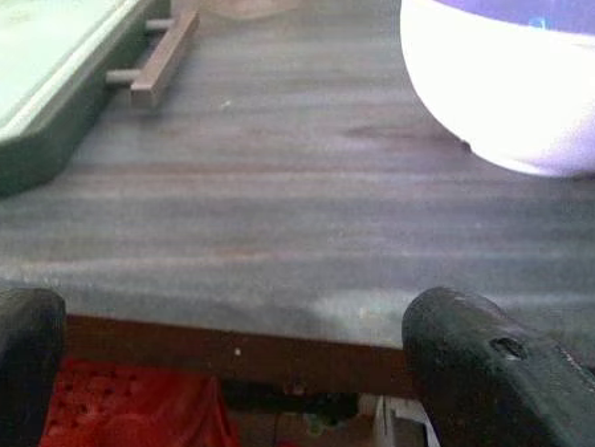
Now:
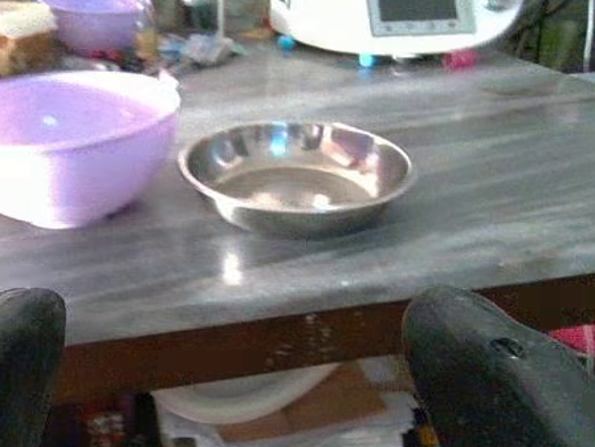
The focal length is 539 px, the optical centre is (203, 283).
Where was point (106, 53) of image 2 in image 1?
out of view
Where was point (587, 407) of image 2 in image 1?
on the gripper
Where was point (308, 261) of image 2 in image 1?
out of view
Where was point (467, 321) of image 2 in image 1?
on the gripper
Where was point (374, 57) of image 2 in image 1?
out of view
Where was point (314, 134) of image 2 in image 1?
out of view
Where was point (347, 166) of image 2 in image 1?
out of view
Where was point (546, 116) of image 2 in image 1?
out of view
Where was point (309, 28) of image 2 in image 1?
out of view
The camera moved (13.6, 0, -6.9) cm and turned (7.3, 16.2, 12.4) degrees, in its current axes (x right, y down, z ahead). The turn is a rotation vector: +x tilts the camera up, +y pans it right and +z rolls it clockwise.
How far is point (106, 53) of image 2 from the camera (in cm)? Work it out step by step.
Same point in image 1: out of view, so can't triangulate
Depth by eye ~ 65.2 cm
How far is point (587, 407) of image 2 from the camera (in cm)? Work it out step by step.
Same point in image 1: it moves with the camera, so can't triangulate
Depth by eye ~ 6.2 cm
